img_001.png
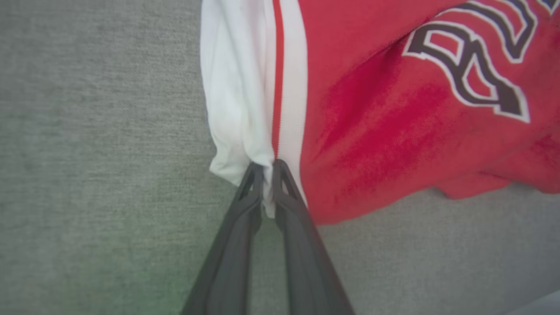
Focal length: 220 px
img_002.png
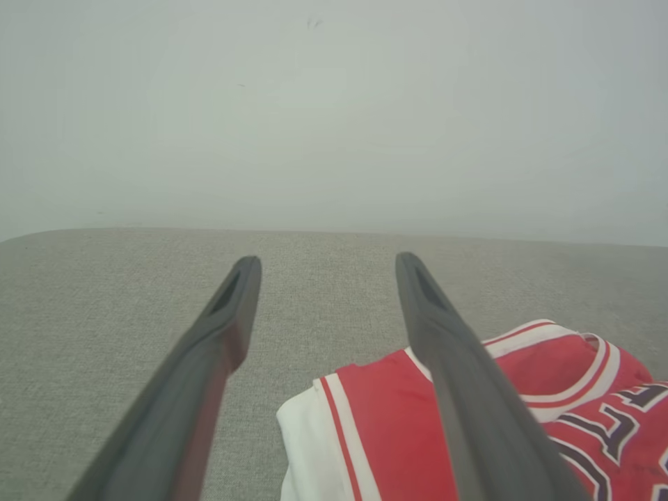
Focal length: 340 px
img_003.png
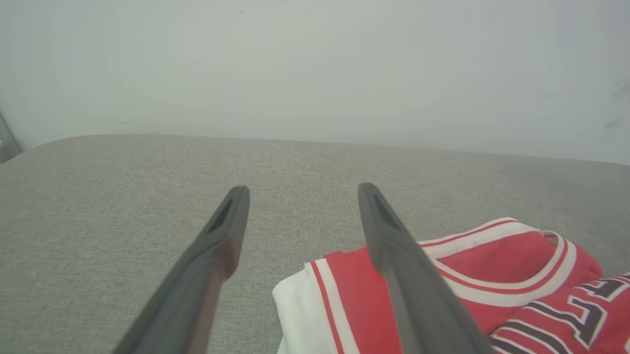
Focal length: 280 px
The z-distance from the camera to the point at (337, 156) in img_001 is 10.6cm.
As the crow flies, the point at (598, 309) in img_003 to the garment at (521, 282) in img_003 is 4.9cm.
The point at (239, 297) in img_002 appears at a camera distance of 8.9cm.
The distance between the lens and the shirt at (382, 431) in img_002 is 20.8cm.
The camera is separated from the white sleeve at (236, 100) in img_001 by 10.1cm.
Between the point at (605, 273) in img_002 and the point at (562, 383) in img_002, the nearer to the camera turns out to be the point at (562, 383) in img_002.
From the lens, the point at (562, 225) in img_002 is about 66.0cm away.
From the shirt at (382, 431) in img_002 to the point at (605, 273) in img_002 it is 36.8cm.
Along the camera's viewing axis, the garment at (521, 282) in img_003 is 20.0cm out.
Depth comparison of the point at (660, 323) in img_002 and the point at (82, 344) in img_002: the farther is the point at (660, 323) in img_002.
